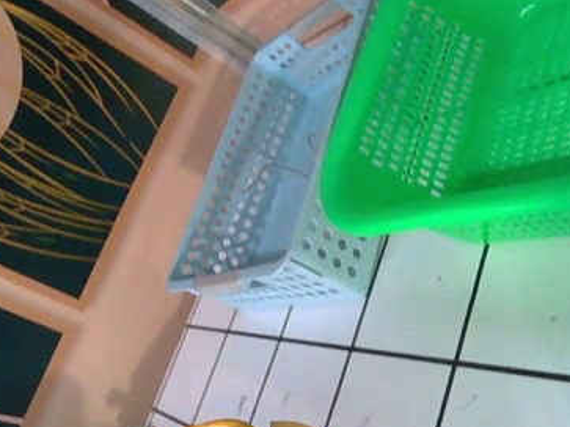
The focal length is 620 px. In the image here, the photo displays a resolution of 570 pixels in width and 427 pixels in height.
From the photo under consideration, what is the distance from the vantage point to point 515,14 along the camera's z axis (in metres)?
0.470

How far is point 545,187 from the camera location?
0.841 feet

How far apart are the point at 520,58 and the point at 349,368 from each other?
25.5 cm

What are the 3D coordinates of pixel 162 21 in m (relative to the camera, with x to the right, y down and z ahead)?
(-0.163, -0.254, 0.820)

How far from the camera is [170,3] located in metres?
0.808

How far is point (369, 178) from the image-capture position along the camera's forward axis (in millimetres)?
412

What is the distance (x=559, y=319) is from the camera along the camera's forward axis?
13.20 inches

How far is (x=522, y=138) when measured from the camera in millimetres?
416

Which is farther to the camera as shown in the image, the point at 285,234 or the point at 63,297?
the point at 63,297

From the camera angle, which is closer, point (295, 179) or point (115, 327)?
point (295, 179)

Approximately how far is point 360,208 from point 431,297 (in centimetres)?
8.8

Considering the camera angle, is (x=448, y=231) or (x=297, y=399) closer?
(x=448, y=231)

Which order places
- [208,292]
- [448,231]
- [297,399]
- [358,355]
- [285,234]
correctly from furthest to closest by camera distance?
[285,234]
[208,292]
[297,399]
[358,355]
[448,231]

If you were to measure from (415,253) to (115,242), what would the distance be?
433 millimetres

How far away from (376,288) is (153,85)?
471 millimetres

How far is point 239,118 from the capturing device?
26.46 inches

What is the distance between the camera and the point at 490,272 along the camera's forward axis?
1.278 ft

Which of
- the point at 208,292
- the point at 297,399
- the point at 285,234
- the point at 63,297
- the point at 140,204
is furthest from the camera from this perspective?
the point at 140,204

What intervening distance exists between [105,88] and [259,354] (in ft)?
1.349

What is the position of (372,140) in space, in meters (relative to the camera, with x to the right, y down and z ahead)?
(0.059, -0.049, 0.422)

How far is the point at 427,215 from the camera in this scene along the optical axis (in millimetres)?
308

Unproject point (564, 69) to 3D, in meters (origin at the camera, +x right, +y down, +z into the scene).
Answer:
(0.181, -0.093, 0.414)

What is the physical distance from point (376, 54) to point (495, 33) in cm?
10.1
